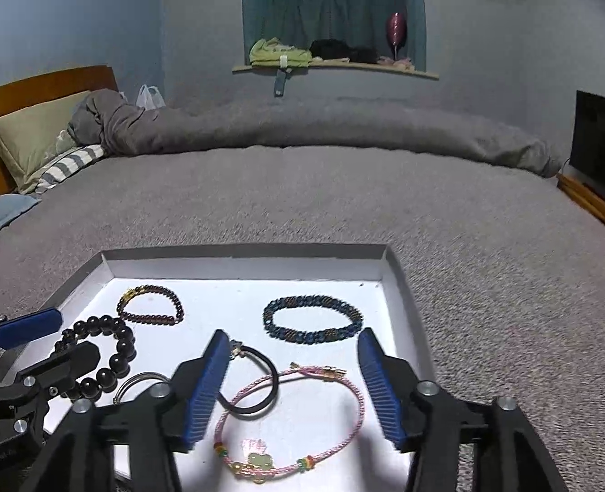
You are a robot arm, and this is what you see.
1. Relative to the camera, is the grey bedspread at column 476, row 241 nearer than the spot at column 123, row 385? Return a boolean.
false
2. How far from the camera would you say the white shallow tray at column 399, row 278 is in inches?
Somewhere near 7.4 inches.
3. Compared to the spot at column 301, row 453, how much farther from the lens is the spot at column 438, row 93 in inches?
The spot at column 438, row 93 is 67.3 inches farther back.
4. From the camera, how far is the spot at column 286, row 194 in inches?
Somewhere near 16.8 inches.
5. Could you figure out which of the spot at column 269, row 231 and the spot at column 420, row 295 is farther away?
The spot at column 269, row 231 lies farther out.
